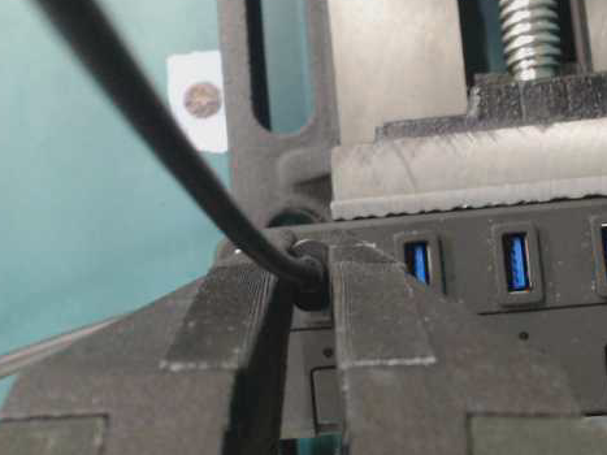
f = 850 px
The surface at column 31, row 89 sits 25.6 cm from the camera.
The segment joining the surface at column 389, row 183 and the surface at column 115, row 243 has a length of 9.7 cm.
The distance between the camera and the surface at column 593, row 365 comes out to 17.5 cm.
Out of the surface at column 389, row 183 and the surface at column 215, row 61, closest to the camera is the surface at column 389, row 183.
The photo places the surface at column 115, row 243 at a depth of 24.7 cm.
